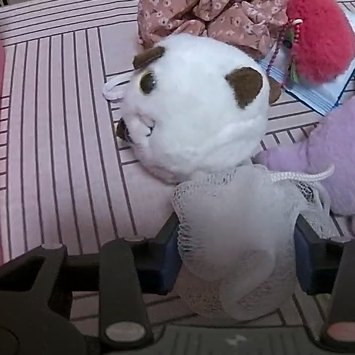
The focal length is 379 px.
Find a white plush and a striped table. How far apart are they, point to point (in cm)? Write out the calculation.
White plush: pixel (194, 110), depth ≈ 15.5 cm
Striped table: pixel (58, 106), depth ≈ 22.5 cm
Difference across the image ≈ 9.7 cm
Depth difference = 22.5 − 15.5 = 7.0 cm
Total distance = √(difference across the image² + depth difference²) = √(9.7² + 7.0²) = 12.0 cm
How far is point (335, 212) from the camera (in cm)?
19.4
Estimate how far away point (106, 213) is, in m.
0.186
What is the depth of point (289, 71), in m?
0.245
